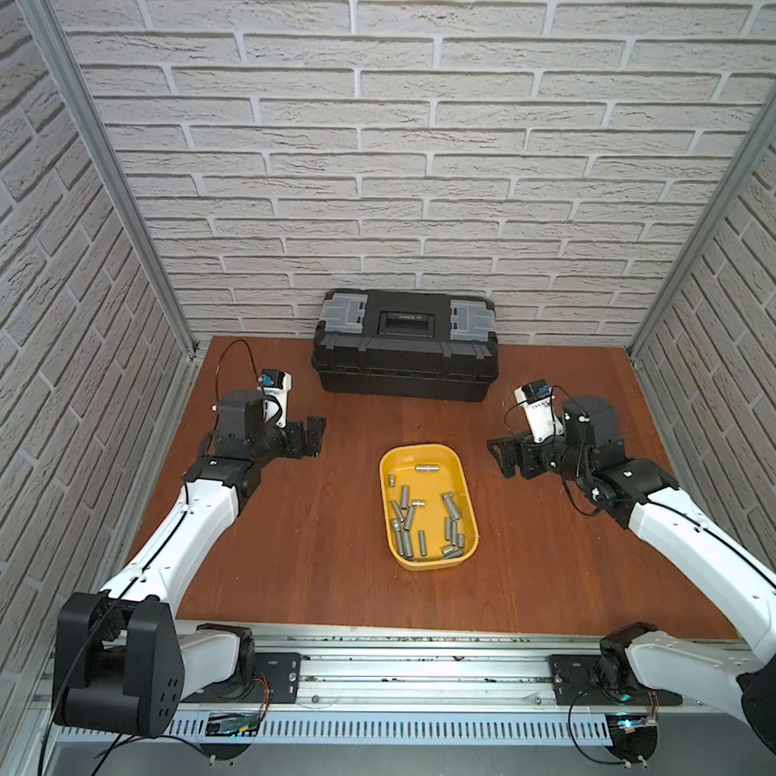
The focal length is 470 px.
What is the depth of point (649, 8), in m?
0.717
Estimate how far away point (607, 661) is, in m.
0.669
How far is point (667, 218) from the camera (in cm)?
99.0
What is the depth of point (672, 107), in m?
0.824
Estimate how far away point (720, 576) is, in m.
0.467
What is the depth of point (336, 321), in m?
1.034
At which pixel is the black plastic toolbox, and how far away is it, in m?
(376, 343), 1.006 m
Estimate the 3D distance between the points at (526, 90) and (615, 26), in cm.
14.8
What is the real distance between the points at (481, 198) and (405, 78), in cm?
27.2
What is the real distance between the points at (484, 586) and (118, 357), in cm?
84.6
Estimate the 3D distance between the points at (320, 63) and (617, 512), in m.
0.819
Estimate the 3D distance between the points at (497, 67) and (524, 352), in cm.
65.4
